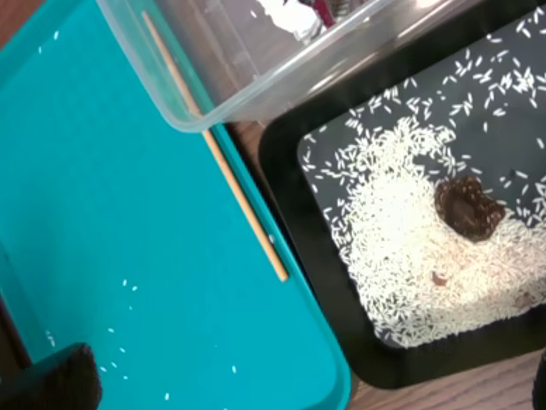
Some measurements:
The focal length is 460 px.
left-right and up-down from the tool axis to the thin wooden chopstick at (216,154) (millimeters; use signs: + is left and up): (+76, -40)
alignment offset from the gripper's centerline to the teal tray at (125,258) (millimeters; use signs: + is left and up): (+167, -139)
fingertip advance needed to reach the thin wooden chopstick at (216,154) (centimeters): 25.8
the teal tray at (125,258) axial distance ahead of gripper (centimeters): 26.9
